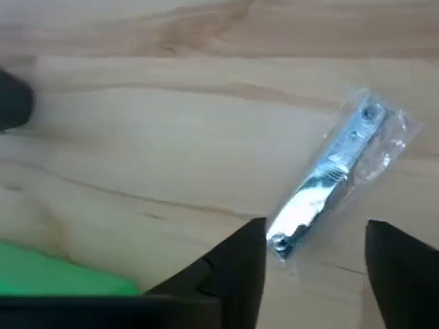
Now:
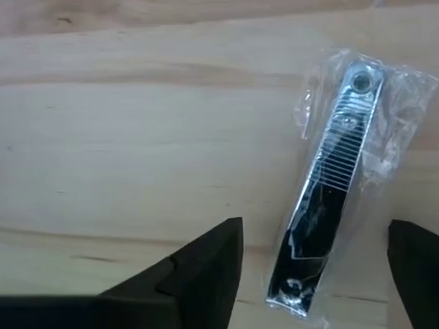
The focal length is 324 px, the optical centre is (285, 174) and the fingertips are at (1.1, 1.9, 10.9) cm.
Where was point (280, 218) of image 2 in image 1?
[282, 197]
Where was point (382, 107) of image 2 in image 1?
[379, 133]
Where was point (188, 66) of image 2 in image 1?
[244, 86]
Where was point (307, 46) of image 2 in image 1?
[332, 82]
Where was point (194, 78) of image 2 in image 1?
[247, 95]
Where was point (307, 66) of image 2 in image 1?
[328, 94]
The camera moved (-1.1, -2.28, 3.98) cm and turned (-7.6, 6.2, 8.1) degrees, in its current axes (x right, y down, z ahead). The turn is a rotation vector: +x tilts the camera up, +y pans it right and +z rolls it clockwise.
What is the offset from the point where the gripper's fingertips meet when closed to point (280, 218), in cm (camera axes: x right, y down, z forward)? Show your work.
In image 1: (282, 197)
Lens distortion: small
Without the rotation = (282, 197) rotated by (7.6, -6.2, -8.1) degrees = (247, 157)
Disparity in y = 157 - 218 = -61 px
Pixels from centre = 157 - 174 = -17 px
Depth = (focal length × move down - pixels from centre × move ahead) / disparity = (324 × (-2.28) - (-17) × 3.98) / (-61) = (-738.72 - (-67.66)) / (-61) = -671.06 / (-61) = 11.0 cm
Right of the camera = (x - centre x) × depth / focal length = (280 - 285) × 11.0 / 324 = -0.2 cm
Down from the camera = (y - centre y) × depth / focal length = (218 - 174) × 11.0 / 324 = 1.5 cm
From the fingertips = (right, down, depth) - fingertips = (-0.2, 1.5, 11.0) - (1.1, 1.9, 10.9) = (-1.3, -0.4, 0.1) cm
Between the fingers? yes
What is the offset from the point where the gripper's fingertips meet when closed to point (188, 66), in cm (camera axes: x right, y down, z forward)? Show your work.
In image 1: (244, 86)
Lens distortion: small
Without the rotation = (244, 86) rotated by (7.6, -6.2, -8.1) degrees = (189, 45)
Disparity in y = 45 - 66 = -21 px
Pixels from centre = 45 - 174 = -129 px
Depth = (focal length × move down - pixels from centre × move ahead) / disparity = (324 × (-2.28) - (-129) × 3.98) / (-21) = (-738.72 - (-513.42)) / (-21) = -225.3 / (-21) = 10.7 cm
Right of the camera = (x - centre x) × depth / focal length = (188 - 285) × 10.7 / 324 = -3.2 cm
Down from the camera = (y - centre y) × depth / focal length = (66 - 174) × 10.7 / 324 = -3.6 cm
From the fingertips = (right, down, depth) - fingertips = (-3.2, -3.6, 10.7) - (1.1, 1.9, 10.9) = (-4.3, -5.5, -0.2) cm
Between the fingers? no
